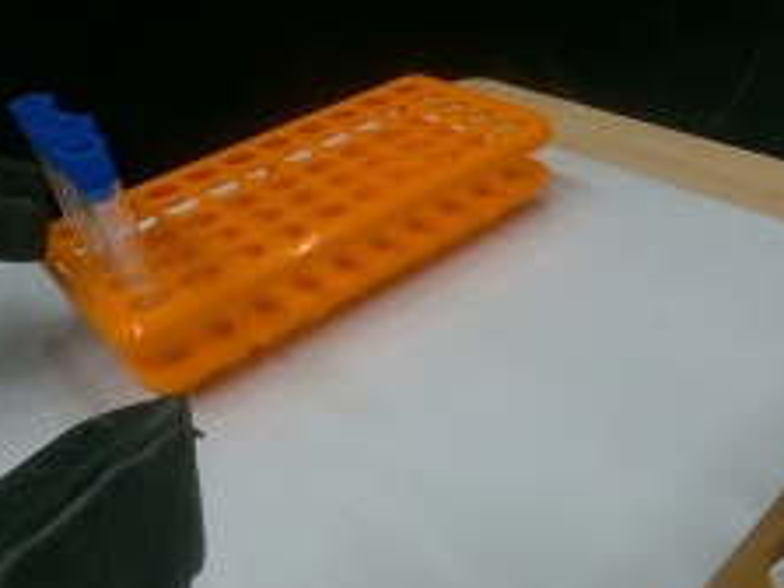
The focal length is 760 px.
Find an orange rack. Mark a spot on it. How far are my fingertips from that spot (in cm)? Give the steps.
Where the fingertips would meet: pixel (552, 428), depth ≈ 11.2 cm
Orange rack: pixel (299, 218), depth ≈ 34.8 cm
Ahead = object depth - fingertip depth = 34.8 - 11.2 = 23.6 cm
Right of the fingertips ≈ -9.7 cm
Down from the fingertips ≈ -8.2 cm
Distance = √(ahead² + right² + down²) = √(23.6² + (-9.7)² + (-8.2)²) = 26.8 cm
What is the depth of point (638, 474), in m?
0.277
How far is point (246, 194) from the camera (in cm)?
37.1
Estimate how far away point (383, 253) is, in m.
0.372
